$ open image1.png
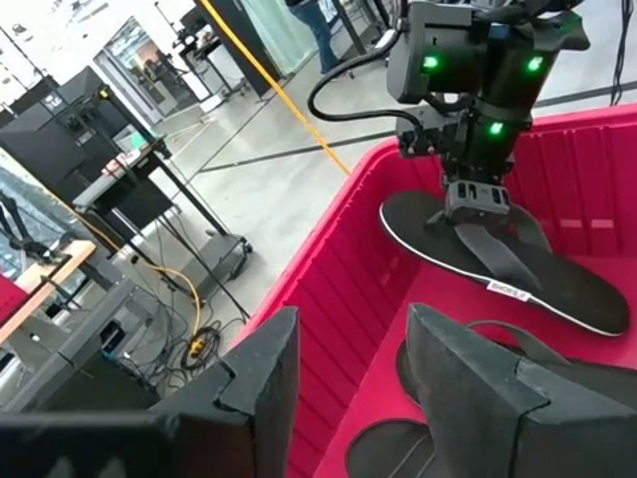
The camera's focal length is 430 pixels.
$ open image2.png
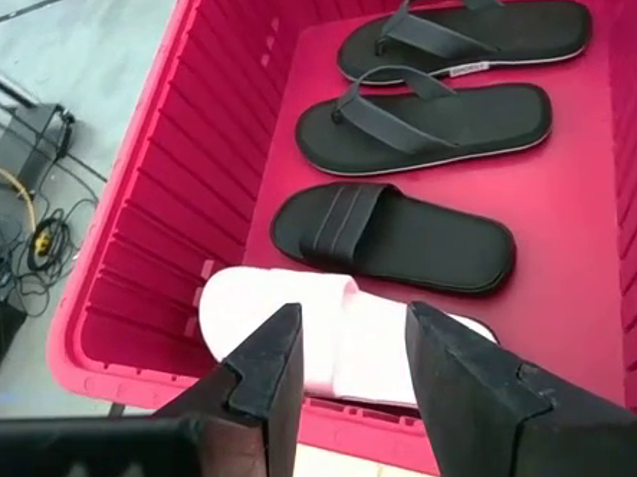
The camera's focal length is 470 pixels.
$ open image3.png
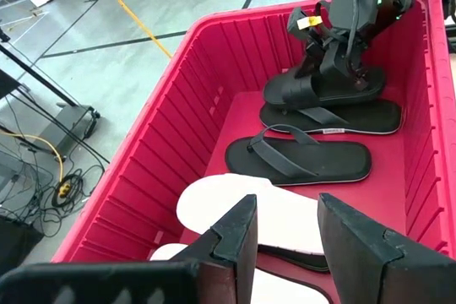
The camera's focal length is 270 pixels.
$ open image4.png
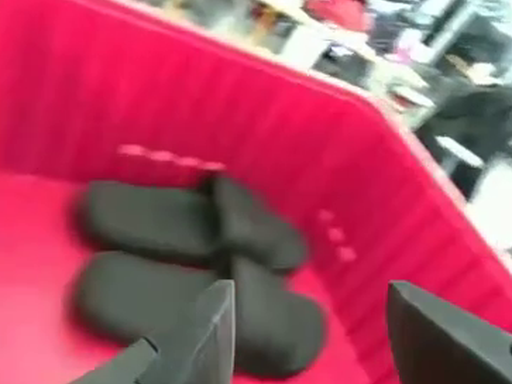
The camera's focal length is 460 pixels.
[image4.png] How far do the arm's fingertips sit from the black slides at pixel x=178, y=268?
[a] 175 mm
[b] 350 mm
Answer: [b] 350 mm
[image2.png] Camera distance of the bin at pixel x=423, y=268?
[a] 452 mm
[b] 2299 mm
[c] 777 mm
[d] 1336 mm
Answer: [a] 452 mm
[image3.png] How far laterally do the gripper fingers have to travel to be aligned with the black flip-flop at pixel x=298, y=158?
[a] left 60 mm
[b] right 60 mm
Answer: [b] right 60 mm
